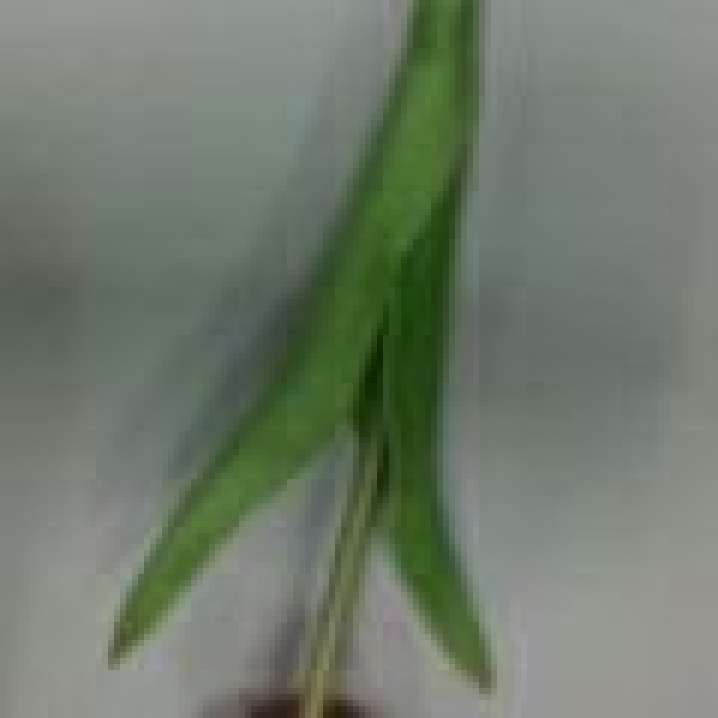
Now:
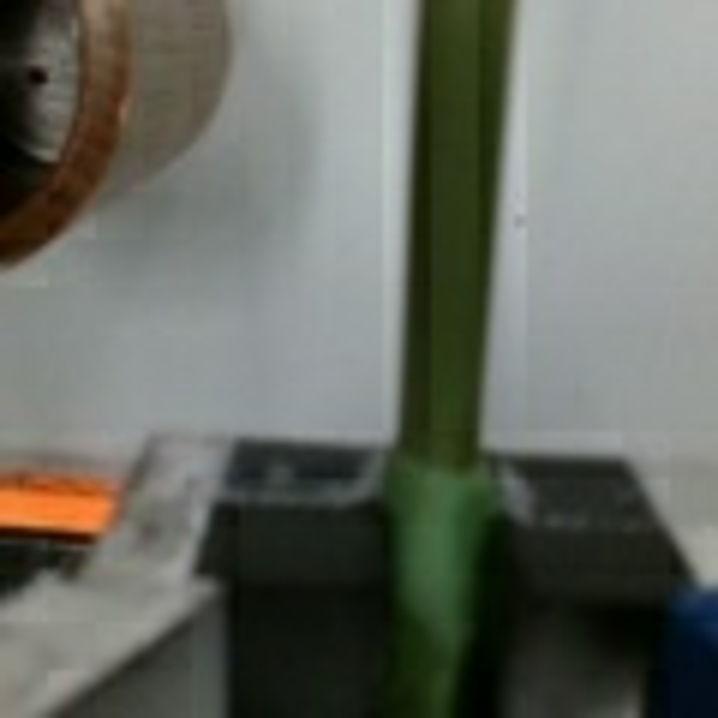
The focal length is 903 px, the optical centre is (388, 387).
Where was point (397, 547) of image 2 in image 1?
moved
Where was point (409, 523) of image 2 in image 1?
moved
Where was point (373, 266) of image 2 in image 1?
out of view
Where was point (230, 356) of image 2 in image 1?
out of view
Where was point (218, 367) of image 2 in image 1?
out of view
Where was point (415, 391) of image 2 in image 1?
moved
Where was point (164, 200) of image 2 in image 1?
out of view
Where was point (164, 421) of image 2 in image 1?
out of view
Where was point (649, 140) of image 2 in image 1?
out of view
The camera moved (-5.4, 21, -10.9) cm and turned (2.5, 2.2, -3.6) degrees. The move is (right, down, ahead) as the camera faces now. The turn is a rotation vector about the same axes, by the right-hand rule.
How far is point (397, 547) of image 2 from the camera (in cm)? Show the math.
Same point in image 1: it moved, so can't triangulate
Estimated depth ≈ 6.5 cm
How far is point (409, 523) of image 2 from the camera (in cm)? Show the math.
Same point in image 1: it moved, so can't triangulate
Estimated depth ≈ 6.4 cm
